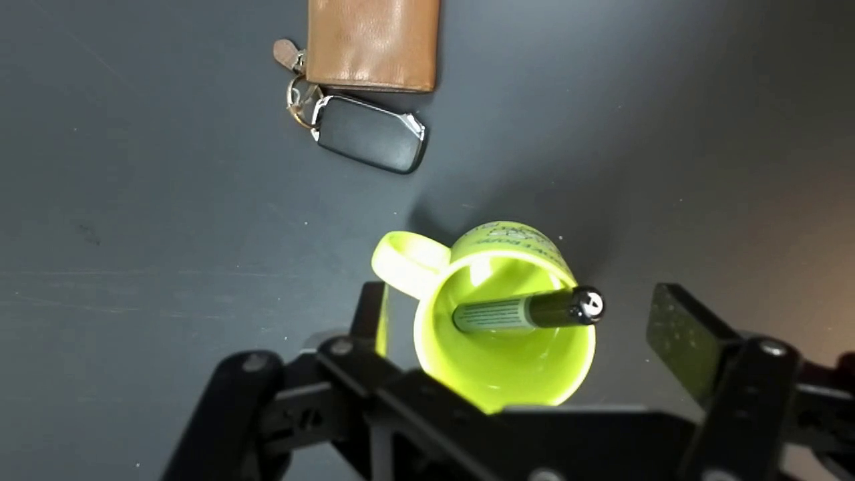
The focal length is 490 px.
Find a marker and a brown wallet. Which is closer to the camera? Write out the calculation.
Marker: pixel (565, 308), depth: about 20.9 cm
Brown wallet: pixel (372, 35), depth: about 28.5 cm
Depths: 20.9 < 28.5
Closer to the camera: marker
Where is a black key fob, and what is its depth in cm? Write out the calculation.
Location: (369, 134)
Edge pixels: (312, 118), (423, 148)
Size in the image = sqrt((423 - 312)^2 + (148 - 118)^2) = 115 px
Real size: about 7.4 cm
Distance from the camera = focal length * real size / size in the image = 490 * 7.4 / 115 = 31.5 cm
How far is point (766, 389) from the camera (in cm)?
9.3
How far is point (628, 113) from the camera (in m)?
0.296
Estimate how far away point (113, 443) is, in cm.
41.2
